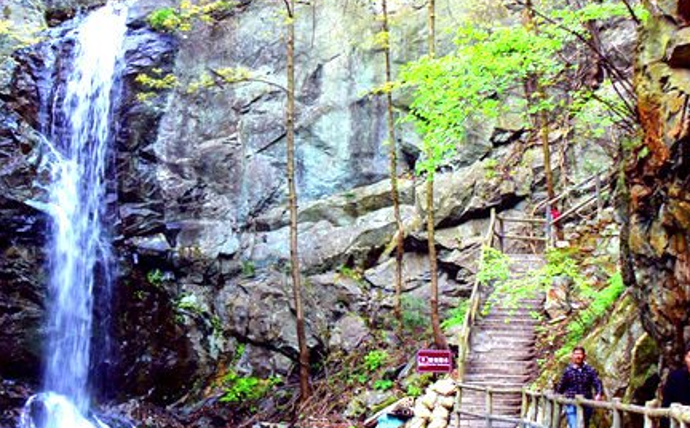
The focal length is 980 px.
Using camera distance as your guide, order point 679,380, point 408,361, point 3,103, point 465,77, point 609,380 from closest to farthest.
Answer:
point 679,380, point 609,380, point 465,77, point 408,361, point 3,103

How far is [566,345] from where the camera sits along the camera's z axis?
1946cm

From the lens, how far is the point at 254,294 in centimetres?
2845

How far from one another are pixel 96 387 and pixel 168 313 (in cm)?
299

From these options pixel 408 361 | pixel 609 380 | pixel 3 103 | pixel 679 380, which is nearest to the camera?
pixel 679 380

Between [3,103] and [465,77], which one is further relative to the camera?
[3,103]

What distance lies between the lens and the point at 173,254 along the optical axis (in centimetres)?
2953

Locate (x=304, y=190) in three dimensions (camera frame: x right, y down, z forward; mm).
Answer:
(-1260, -705, 30270)

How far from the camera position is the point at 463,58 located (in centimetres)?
1900

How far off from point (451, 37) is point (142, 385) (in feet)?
45.7

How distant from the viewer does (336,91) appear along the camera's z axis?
1218 inches

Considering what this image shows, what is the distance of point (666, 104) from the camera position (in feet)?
39.8

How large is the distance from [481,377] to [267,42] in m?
16.3

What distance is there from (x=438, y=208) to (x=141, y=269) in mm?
9174

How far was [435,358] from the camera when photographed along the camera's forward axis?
18.5 m

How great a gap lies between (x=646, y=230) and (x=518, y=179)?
1444 centimetres

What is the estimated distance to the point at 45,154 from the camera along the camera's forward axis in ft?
97.1

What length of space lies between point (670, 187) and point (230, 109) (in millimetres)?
21302

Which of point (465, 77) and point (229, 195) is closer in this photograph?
point (465, 77)

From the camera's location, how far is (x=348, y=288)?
27.6 m

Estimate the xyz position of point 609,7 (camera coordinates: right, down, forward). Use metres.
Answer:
(4.55, -3.55, 17.19)

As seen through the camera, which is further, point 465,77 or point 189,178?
point 189,178

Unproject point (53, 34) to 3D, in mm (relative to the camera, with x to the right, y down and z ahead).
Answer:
(-9400, -5775, 31835)
